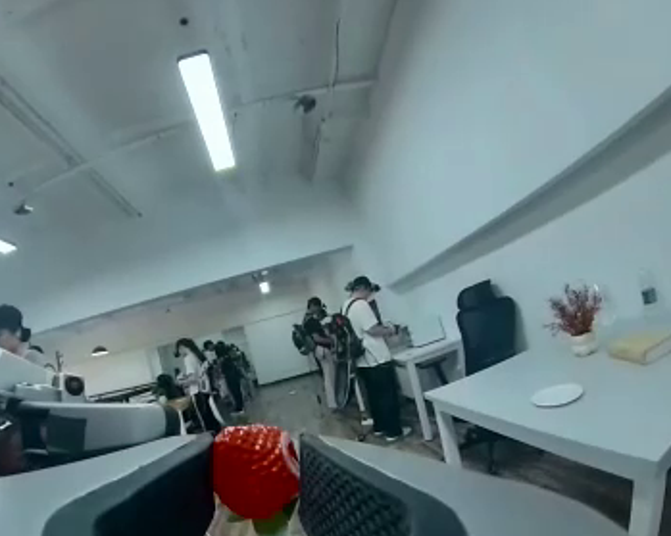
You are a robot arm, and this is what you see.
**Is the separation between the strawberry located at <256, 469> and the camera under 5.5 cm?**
no

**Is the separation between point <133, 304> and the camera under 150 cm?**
no

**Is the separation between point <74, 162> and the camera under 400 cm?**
yes

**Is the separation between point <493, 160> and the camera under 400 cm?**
yes

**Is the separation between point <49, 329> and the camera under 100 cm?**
no

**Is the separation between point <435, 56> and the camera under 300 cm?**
yes

